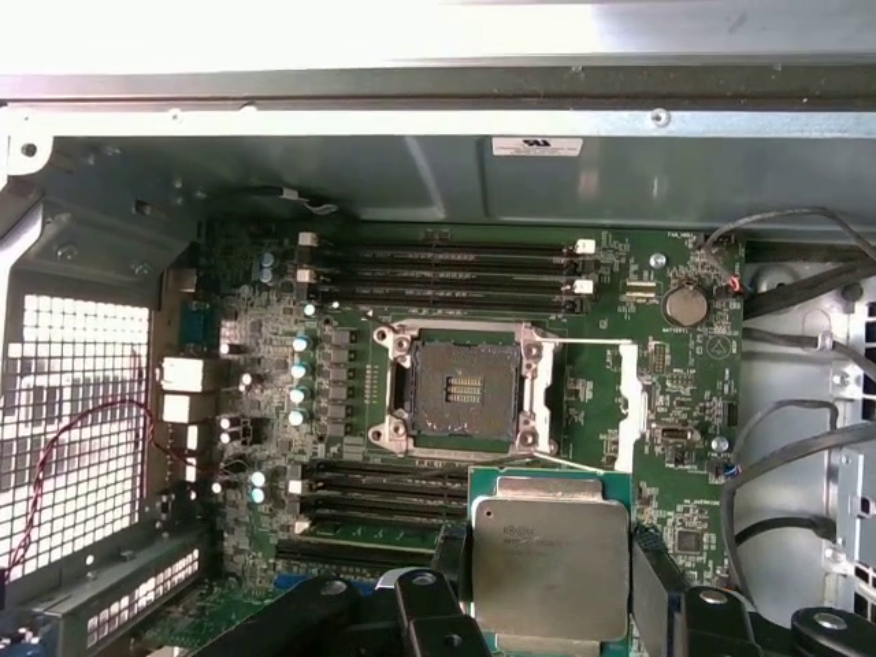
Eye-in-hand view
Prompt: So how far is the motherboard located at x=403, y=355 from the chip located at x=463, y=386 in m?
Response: 0.037m

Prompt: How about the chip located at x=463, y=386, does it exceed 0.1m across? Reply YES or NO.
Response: NO

